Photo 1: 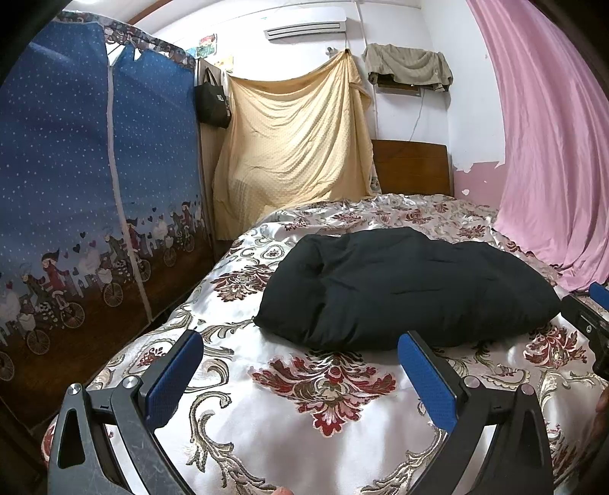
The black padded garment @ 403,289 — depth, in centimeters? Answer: about 28.6 centimetres
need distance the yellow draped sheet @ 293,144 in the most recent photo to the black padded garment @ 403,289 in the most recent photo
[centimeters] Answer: about 152.0 centimetres
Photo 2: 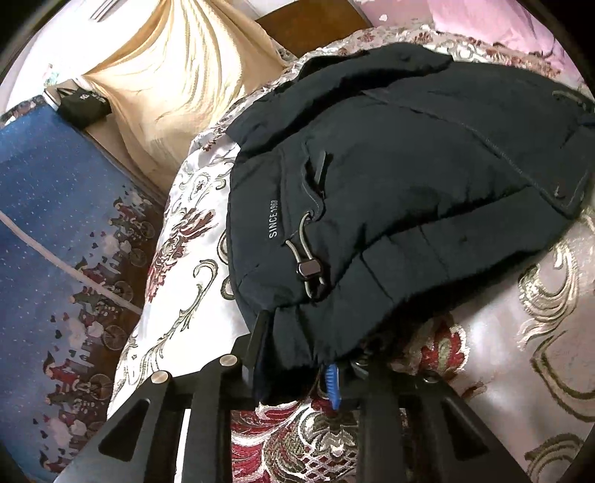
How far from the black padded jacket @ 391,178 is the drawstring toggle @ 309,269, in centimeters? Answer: about 8.3 centimetres
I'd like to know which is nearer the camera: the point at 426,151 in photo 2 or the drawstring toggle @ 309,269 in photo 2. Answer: the drawstring toggle @ 309,269 in photo 2
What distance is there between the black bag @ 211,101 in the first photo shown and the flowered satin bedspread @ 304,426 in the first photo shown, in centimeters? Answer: about 164.9 centimetres
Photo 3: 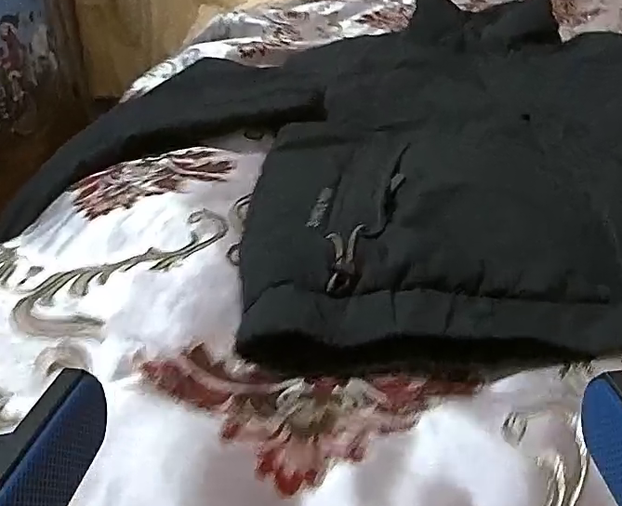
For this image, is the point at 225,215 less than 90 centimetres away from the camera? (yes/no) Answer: yes
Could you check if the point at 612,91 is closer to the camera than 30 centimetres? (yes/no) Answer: no
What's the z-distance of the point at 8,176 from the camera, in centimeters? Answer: about 106.7 centimetres
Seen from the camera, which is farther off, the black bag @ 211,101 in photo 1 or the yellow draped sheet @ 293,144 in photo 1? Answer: the yellow draped sheet
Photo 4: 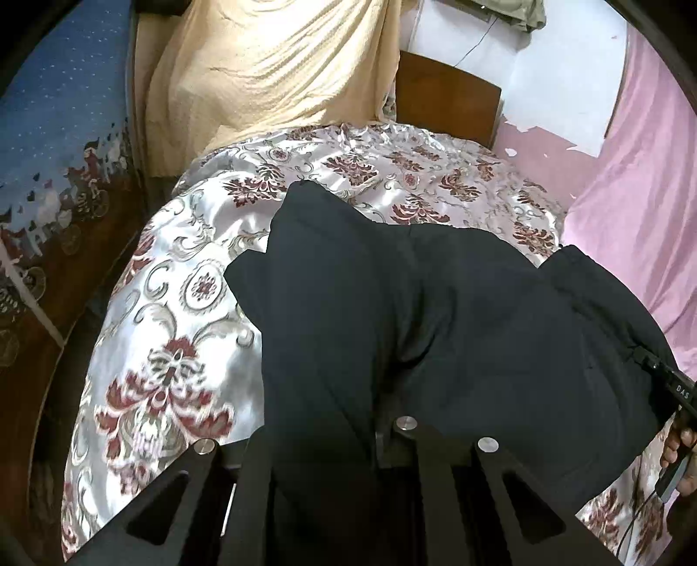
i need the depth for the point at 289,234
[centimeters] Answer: about 16.2 centimetres
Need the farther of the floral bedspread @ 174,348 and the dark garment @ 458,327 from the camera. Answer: the floral bedspread
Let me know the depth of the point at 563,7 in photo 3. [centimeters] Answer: about 99.1 centimetres
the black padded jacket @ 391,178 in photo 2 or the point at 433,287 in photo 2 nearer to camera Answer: the point at 433,287 in photo 2
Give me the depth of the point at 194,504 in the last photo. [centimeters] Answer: about 4.2 centimetres
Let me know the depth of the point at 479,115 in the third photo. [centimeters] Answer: about 52.5 centimetres
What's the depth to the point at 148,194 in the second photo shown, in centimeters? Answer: about 107.5 centimetres
